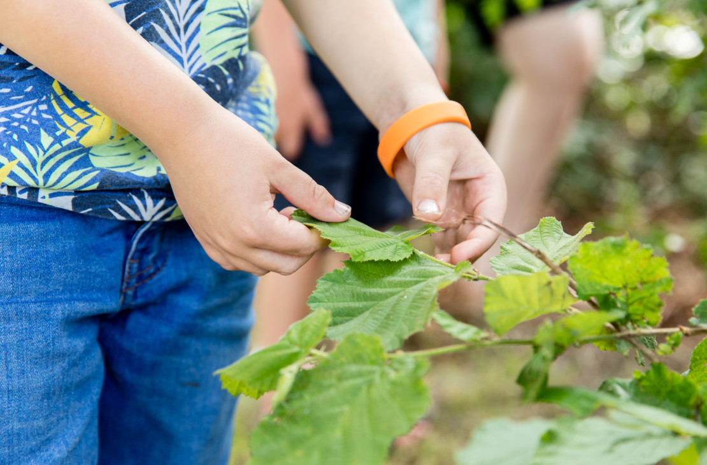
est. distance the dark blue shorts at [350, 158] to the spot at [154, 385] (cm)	54.5
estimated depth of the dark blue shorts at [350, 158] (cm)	108.9
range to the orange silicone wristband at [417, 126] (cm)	56.0
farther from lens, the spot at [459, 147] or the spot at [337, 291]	spot at [459, 147]
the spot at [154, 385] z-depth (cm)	60.0
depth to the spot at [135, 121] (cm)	46.4
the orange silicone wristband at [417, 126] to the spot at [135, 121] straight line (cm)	18.6
